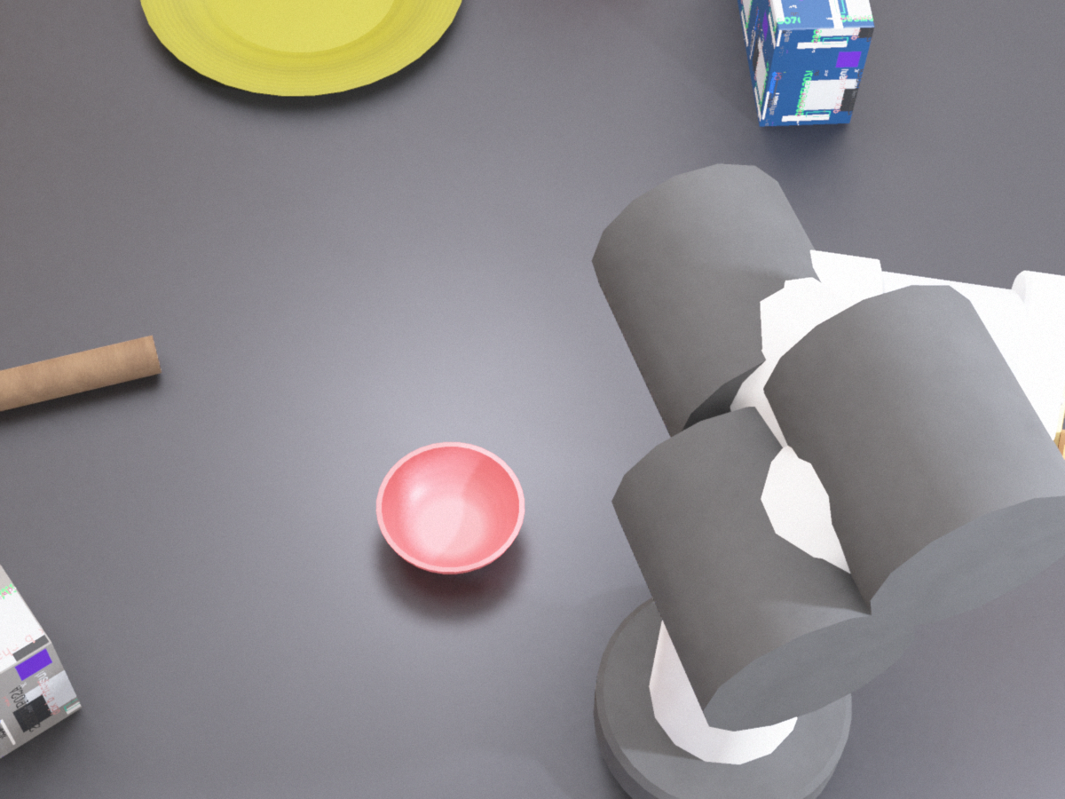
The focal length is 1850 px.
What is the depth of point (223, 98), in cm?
130.7
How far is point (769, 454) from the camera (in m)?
0.880
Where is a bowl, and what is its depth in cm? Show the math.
Position in the image: (450, 508)
Endpoints: (401, 556), (499, 458)
Size in the image = sqrt((499 - 401)^2 + (556 - 458)^2) = 139 px
True size ≈ 8.4 cm
Depth = focal length * true size / size in the image = 1850 * 8.4 / 139 = 111.8 cm
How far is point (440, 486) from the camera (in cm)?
113.7
